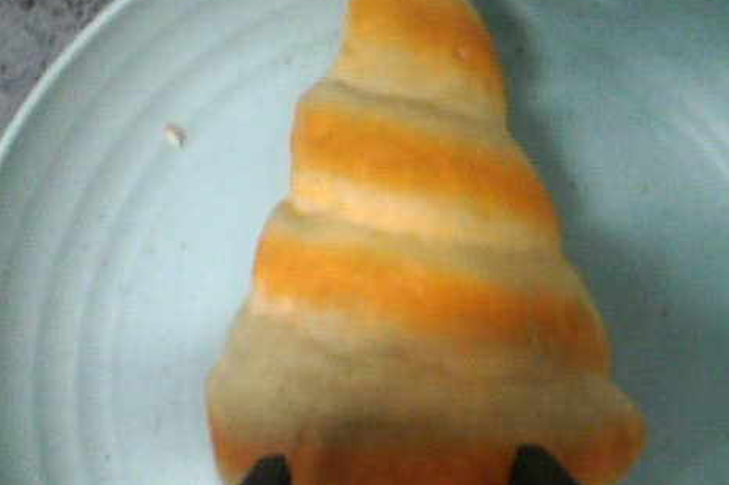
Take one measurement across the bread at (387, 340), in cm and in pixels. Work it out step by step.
Physical size ≈ 7.3 cm
Endpoints: (209, 411), (572, 268)
Size in the image = √((572 − 209)² + (411 − 268)²) = 390 px
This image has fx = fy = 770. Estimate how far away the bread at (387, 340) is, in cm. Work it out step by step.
Depth = focal length × physical size ÷ size in the image = 770 × 7.3 ÷ 390 = 14.4 cm
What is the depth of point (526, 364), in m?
0.135
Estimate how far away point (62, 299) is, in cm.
17.3
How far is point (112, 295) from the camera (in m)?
0.177
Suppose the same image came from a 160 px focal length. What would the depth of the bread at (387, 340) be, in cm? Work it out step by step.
Depth = focal length × physical size ÷ size in the image = 160 × 7.3 ÷ 390 = 3.0 cm
